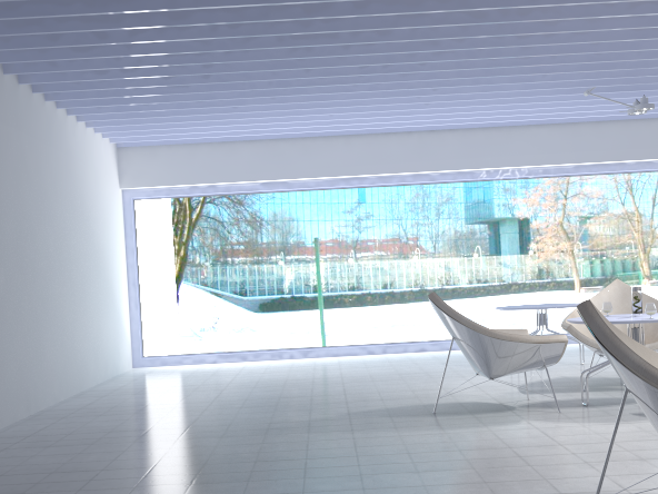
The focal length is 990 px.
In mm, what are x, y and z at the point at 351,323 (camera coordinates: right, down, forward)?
(294, 985, 12692)

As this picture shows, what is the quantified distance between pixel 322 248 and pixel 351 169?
1.99m

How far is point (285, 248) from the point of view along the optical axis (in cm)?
1272

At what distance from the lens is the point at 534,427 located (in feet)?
17.6

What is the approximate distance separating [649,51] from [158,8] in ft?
13.4

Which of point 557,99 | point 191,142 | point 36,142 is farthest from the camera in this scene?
point 191,142

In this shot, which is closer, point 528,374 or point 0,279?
point 0,279

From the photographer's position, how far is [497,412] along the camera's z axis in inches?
237

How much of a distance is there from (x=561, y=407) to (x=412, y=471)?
2.04 meters

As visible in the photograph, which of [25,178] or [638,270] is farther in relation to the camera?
[638,270]

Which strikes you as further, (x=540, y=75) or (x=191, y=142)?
(x=191, y=142)

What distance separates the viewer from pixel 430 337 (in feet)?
41.6

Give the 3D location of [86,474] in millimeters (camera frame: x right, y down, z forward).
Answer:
(-1167, 1092, 4672)

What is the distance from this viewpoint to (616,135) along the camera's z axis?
11.0 meters

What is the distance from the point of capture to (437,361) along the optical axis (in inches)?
386

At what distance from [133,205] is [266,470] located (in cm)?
700

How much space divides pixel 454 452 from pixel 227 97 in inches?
182

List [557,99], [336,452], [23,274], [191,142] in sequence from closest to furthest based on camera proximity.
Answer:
[336,452] → [23,274] → [557,99] → [191,142]

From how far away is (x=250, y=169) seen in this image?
10972 mm

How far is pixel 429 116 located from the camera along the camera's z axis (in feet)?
33.7

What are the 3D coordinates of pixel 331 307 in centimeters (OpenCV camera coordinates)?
(4, 78, 1269)

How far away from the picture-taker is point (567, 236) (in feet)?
41.8

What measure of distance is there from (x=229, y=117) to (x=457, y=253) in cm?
432
